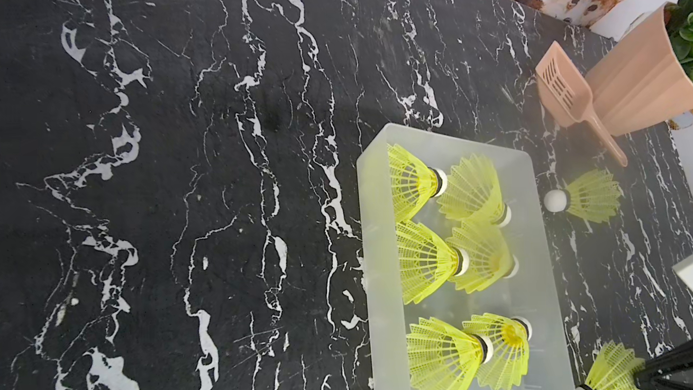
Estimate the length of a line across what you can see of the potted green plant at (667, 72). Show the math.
Actual size ≈ 12.3 cm
Opposite edges: (639, 24), (688, 109)
Size in pixels = √((688 − 639)² + (109 − 24)²) = 98 px
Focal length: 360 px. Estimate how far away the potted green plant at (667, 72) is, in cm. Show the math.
Depth = focal length × actual size ÷ size in pixels = 360 × 12.3 ÷ 98 = 45.2 cm
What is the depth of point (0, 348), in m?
0.194
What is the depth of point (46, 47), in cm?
23.6
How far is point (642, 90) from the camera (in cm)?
46.9
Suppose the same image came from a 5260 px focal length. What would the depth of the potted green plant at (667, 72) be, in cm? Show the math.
Depth = focal length × actual size ÷ size in pixels = 5260 × 12.3 ÷ 98 = 660.2 cm
